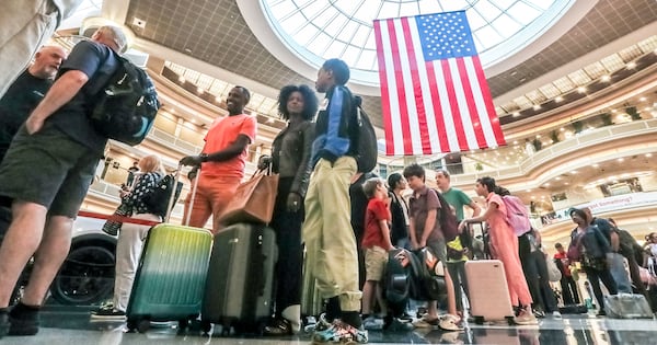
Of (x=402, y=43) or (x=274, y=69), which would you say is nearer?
(x=402, y=43)

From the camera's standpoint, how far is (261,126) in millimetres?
18672

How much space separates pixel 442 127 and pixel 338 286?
5389mm

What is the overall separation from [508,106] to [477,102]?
14.9m

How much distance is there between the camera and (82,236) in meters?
3.52

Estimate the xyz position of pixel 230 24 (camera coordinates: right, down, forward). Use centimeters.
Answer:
(-329, -497, 1054)

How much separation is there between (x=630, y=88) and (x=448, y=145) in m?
16.0

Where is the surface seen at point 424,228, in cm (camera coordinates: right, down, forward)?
(82, 48, 267)

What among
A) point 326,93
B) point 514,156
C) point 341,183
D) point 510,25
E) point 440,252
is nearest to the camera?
point 341,183

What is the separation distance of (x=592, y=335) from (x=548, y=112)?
20744 mm

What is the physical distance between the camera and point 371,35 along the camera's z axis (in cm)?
1439

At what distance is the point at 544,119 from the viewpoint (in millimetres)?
18812

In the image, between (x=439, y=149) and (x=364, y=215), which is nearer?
(x=364, y=215)

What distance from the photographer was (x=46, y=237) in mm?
1461

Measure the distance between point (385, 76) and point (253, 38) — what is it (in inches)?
261

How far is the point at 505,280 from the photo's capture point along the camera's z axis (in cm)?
256

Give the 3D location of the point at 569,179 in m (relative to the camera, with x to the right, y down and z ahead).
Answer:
(13.41, 0.36, 17.42)

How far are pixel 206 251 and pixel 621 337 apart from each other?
2.29 m

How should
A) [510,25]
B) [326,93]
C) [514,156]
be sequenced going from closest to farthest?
[326,93] < [510,25] < [514,156]

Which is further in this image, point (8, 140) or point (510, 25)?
point (510, 25)

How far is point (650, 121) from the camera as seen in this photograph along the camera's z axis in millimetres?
14031

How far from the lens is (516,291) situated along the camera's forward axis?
2.78 m

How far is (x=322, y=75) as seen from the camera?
1.96 metres
